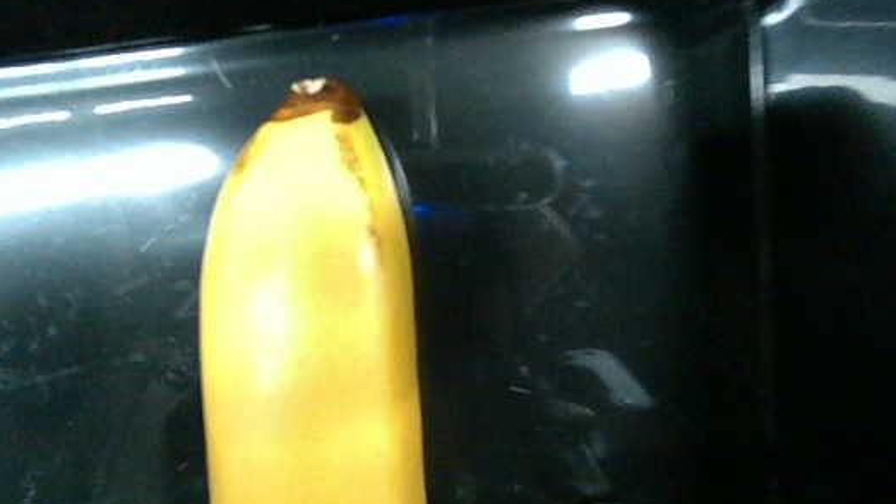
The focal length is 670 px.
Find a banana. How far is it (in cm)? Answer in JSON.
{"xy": [309, 331], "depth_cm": 10.0}
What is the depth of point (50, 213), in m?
0.134
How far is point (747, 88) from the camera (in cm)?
13.3
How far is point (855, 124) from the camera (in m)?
0.113
